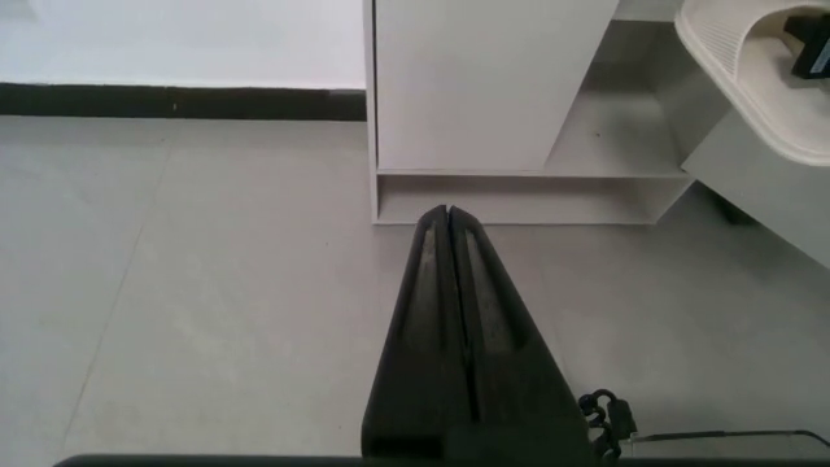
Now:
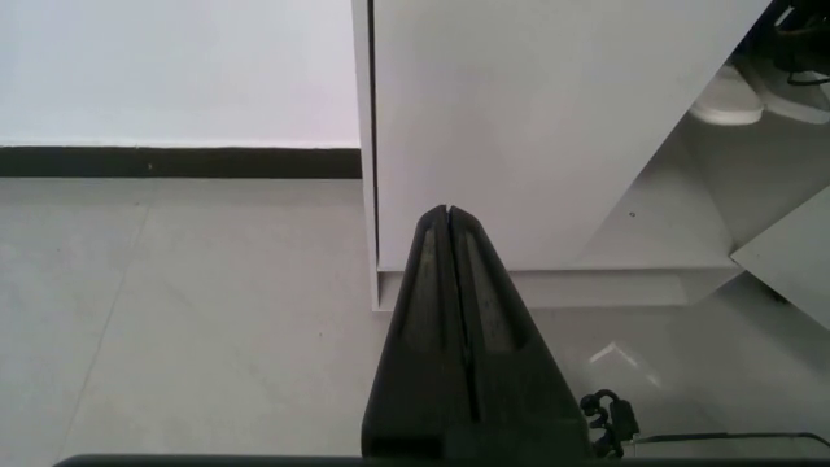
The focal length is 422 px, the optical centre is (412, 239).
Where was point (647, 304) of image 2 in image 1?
[615, 221]
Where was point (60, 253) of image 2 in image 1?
[98, 177]
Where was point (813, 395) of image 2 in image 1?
[757, 295]
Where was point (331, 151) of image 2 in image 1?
[338, 92]
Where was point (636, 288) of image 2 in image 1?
[604, 208]
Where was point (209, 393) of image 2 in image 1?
[232, 288]
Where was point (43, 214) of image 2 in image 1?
[82, 146]
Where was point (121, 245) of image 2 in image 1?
[151, 171]
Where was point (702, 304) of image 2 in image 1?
[664, 224]
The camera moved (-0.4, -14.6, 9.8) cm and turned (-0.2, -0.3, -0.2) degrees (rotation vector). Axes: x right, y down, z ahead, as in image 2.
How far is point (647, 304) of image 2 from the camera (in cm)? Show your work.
Match in image 1: (615, 221)
Lens distortion: small
Without the rotation = (615, 221) rotated by (0.2, 0.3, 0.2) degrees = (618, 220)
Shift in y = 220 - 304 = -84 px
Pixels from centre = 220 - 239 = -19 px
Depth = (focal length · move down - pixels from centre · move ahead) / shift = (422 · (-14.6) - (-19) · 9.8) / (-84) = (-6161.2 - (-186.2)) / (-84) = -5975 / (-84) = 71.1 cm
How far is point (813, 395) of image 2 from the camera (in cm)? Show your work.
Match in image 1: (757, 295)
Lens distortion: too large to triangulate
Estimated depth ≈ 66.3 cm
